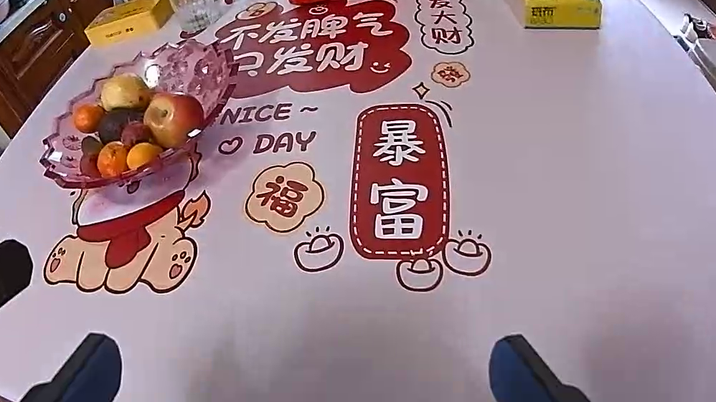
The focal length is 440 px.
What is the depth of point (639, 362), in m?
0.26
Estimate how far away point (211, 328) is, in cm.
37.2
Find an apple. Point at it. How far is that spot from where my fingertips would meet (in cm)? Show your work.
Where the fingertips would meet: at (309, 330), depth: about 12.9 cm
Apple: at (173, 115), depth: about 46.9 cm
Forward = object depth - fingertip depth = 46.9 - 12.9 = 34.0 cm
Right of the fingertips: about -14.8 cm
Down from the fingertips: about -14.2 cm
Total distance = sqrt(forward^2 + right^2 + down^2) = sqrt(34.0^2 + (-14.8)^2 + (-14.2)^2) = 39.7 cm
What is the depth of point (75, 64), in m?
0.82
